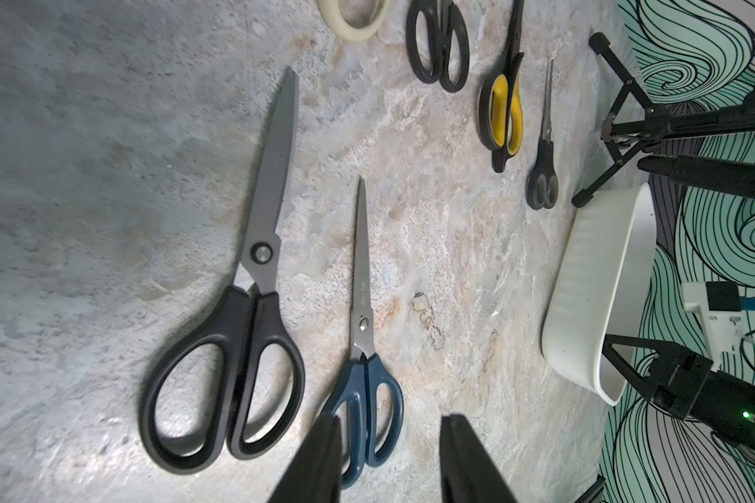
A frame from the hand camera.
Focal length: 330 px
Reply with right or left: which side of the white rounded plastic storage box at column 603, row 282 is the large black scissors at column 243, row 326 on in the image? Left.
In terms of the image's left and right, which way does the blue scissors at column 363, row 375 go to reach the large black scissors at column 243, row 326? Left.
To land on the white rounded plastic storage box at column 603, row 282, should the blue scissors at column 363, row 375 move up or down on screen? Up.
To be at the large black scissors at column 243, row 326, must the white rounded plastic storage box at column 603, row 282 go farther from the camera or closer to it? Closer.
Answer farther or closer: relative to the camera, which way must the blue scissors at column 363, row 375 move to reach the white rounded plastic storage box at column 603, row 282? Farther.
